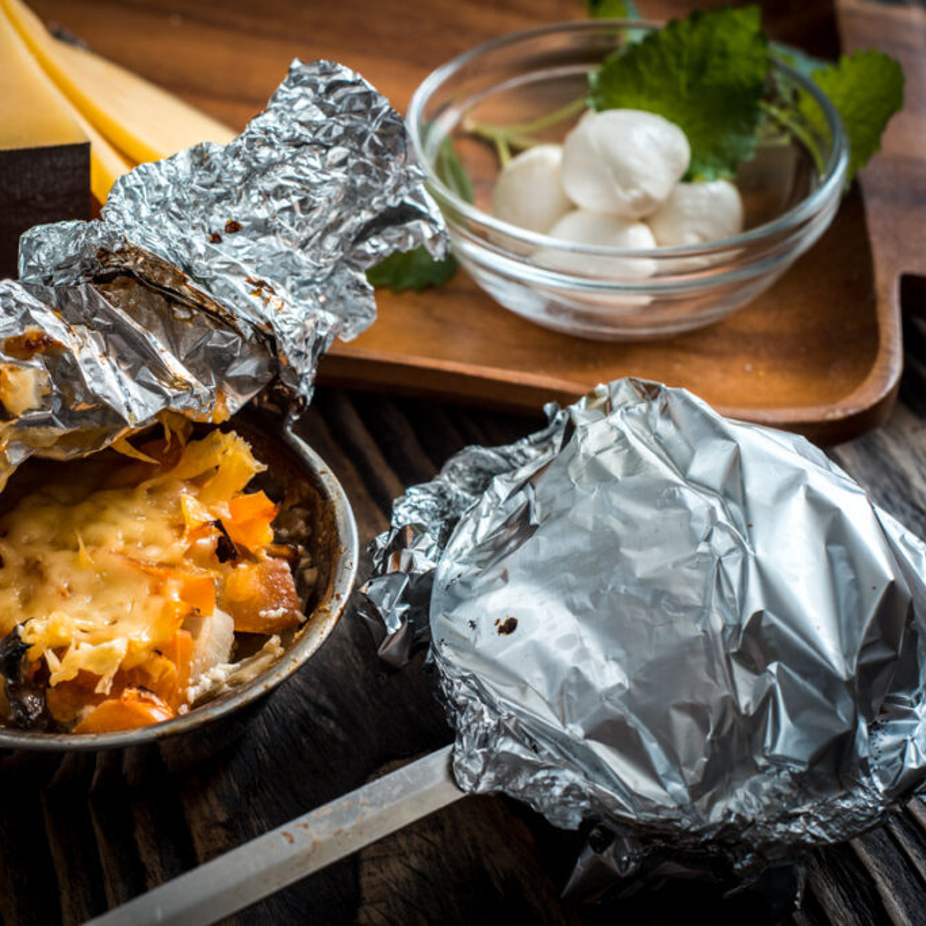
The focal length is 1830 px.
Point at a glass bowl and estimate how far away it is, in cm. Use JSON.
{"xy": [550, 263], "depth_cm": 43.1}
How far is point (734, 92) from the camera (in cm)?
45.7
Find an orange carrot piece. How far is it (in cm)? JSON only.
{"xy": [125, 712], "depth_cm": 33.1}
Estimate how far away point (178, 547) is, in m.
0.350
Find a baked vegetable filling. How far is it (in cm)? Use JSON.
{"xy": [108, 590], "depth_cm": 34.3}
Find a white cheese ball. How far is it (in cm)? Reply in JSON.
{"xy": [623, 163], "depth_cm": 43.2}
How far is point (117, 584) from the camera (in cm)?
34.3
